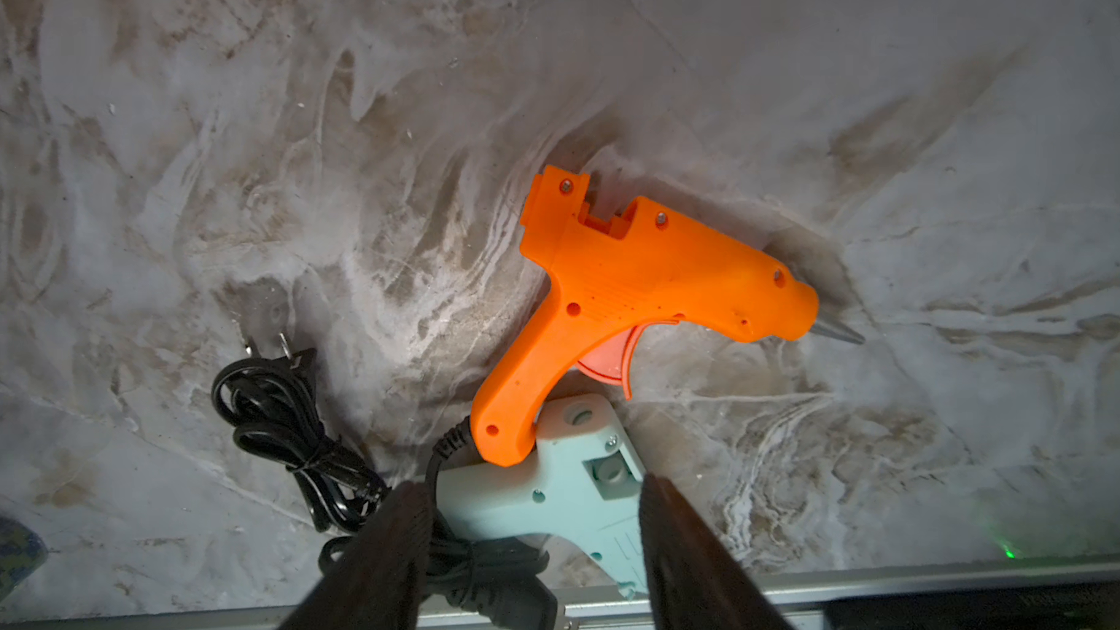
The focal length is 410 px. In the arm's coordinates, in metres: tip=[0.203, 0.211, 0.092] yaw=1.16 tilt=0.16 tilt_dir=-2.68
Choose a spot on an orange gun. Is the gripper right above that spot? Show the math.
Orange gun: pixel (645, 268)
Spot straight below the gripper: (558, 358)
Offset right in the image ≈ 0.027 m
Offset up in the image ≈ 0.033 m
Image right, in the arm's axes = (cos(yaw), sin(yaw)) = (cos(1.16), sin(1.16)) = (0.399, 0.917)
Image up, in the arm's axes = (-sin(yaw), cos(yaw)) = (-0.917, 0.399)
Move = offset right * image right + offset up * image up = 0.027 * (0.399, 0.917) + 0.033 * (-0.917, 0.399) = (-0.019, 0.038) m
New position = tip + move = (0.203, 0.211) + (-0.019, 0.038) = (0.184, 0.249) m
Length of the move = sqrt((-0.019)^2 + 0.038^2) = 0.042 m
Lined up (within 0.02 m)? 0.042 >= 0.02, so no
